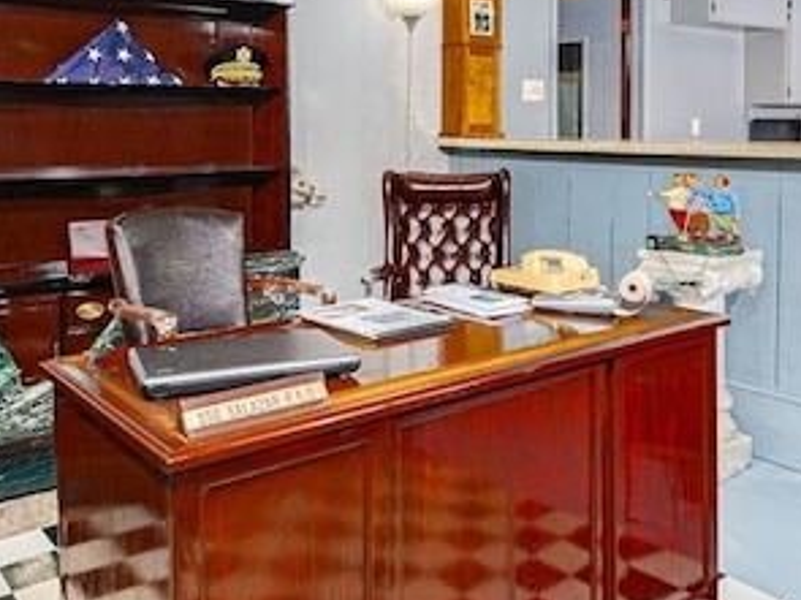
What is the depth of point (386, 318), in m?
2.107
